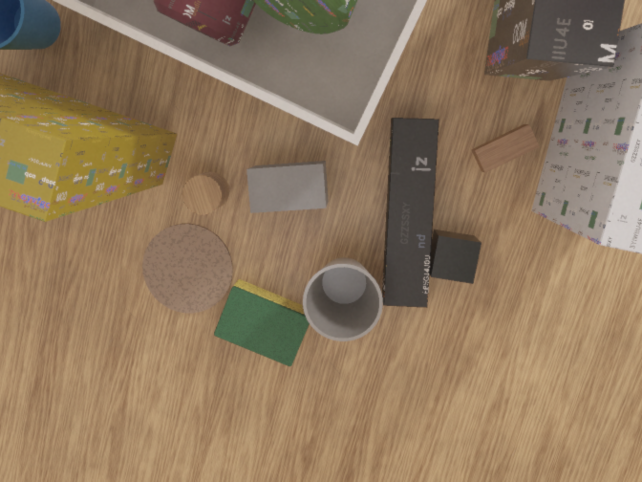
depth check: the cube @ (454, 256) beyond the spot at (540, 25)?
yes

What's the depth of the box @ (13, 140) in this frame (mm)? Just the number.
425

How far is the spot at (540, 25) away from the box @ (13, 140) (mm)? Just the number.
372

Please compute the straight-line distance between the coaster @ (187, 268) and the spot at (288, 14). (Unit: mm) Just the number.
291

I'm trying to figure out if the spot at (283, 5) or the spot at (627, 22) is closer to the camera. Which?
spot at (283, 5)

